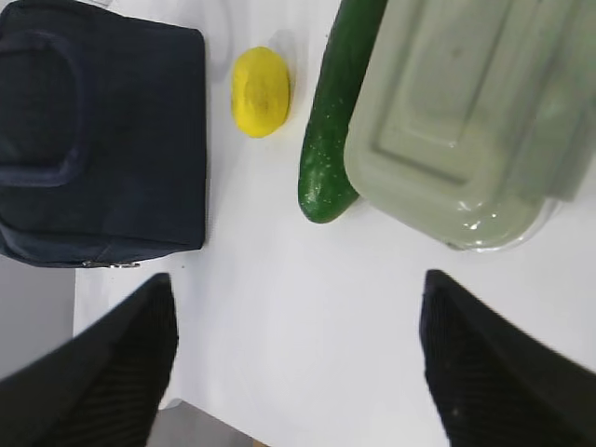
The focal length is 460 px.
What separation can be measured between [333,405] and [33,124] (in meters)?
0.308

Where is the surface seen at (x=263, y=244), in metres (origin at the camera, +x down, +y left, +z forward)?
(0.032, 0.031, 0.380)

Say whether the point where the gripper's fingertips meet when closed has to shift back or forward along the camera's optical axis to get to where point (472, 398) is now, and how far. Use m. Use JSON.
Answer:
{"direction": "back", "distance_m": 0.032}

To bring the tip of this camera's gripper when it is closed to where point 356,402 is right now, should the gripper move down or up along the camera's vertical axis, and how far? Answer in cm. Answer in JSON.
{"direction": "down", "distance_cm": 9.8}

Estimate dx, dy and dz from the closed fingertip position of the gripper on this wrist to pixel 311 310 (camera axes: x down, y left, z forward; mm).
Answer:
(49, -9, 206)

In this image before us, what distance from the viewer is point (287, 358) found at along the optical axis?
34.6 centimetres

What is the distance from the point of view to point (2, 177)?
34.8 cm

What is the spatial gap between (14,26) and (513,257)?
39.8 centimetres

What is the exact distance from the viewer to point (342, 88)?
0.859 ft

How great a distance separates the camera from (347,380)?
0.296m

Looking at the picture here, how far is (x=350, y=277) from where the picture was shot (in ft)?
0.977

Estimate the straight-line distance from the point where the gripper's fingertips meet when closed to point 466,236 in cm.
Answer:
8.4

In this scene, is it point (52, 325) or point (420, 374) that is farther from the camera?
point (52, 325)

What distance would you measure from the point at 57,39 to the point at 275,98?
0.182 m

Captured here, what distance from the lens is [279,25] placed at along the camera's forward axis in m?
0.378

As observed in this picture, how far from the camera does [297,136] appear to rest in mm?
350

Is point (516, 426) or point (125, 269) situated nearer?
point (516, 426)

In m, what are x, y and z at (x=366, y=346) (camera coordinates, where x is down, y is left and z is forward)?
(0.087, -0.041, 0.284)

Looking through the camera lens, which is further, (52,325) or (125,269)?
(52,325)

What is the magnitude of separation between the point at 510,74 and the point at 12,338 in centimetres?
121.2

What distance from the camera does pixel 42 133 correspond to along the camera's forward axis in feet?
1.187

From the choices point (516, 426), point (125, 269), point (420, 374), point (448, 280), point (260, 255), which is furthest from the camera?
point (125, 269)

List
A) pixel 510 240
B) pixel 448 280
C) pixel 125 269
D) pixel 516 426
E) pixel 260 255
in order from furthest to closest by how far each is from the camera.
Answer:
pixel 125 269, pixel 260 255, pixel 510 240, pixel 448 280, pixel 516 426

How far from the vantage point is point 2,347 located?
1.044m

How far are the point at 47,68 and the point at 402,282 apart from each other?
31.9cm

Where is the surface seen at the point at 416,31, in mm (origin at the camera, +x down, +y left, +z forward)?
(-75, -50, 196)

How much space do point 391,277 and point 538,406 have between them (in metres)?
0.207
